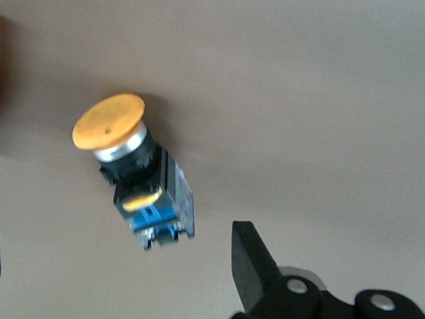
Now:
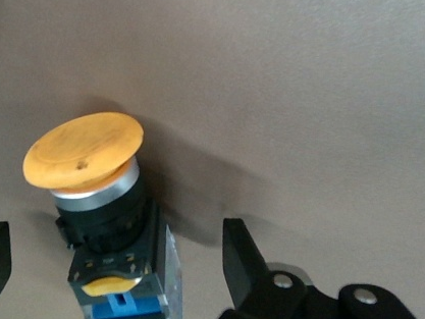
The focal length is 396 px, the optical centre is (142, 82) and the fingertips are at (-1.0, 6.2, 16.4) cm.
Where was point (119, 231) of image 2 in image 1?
[140, 168]
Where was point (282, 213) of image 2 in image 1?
[254, 143]
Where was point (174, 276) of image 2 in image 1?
[185, 195]
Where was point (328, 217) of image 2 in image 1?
[288, 141]
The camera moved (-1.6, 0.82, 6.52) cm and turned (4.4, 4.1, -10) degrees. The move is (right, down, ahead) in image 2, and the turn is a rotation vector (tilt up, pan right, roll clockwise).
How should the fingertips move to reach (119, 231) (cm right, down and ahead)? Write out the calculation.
Same point in image 1: (140, 168)
Lens distortion: small
With the camera's turn undone = (140, 168) rotated by (-4.4, -4.1, 10) degrees = (93, 197)
Shift in y = 197 - 231 = -34 px
Pixels from centre = 197 - 82 = 115 px
Depth = (focal length * move down - pixels from centre * move ahead) / shift = (396 * 0.82 - 115 * 6.52) / (-34) = (324.72 - 749.8) / (-34) = -425.08 / (-34) = 12.5 cm
Right of the camera = (x - centre x) * depth / focal length = (119 - 142) * 12.5 / 396 = -0.7 cm
Down from the camera = (y - centre y) * depth / focal length = (231 - 82) * 12.5 / 396 = 4.7 cm
From the fingertips = (right, down, depth) - fingertips = (-0.7, 4.7, 12.5) - (-1.0, 6.2, 16.4) = (0.3, -1.5, -3.9) cm
Between the fingers? no
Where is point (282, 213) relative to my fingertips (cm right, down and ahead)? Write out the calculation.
Same point in image 1: (254, 143)
Lens distortion: small
With the camera's turn undone = (254, 143) rotated by (-4.4, -4.1, 10) degrees = (211, 189)
Shift in x = 211 - 282 = -71 px
Pixels from centre = 211 - 142 = 69 px
Depth = (focal length * move right - pixels from centre * move ahead) / shift = (396 * (-1.6) - 69 * 6.52) / (-71) = (-633.6 - 449.88) / (-71) = -1083.48 / (-71) = 15.3 cm
Right of the camera = (x - centre x) * depth / focal length = (282 - 142) * 15.3 / 396 = 5.4 cm
Down from the camera = (y - centre y) * depth / focal length = (213 - 82) * 15.3 / 396 = 5.1 cm
From the fingertips = (right, down, depth) - fingertips = (5.4, 5.1, 15.3) - (-1.0, 6.2, 16.4) = (6.4, -1.1, -1.1) cm
Between the fingers? no
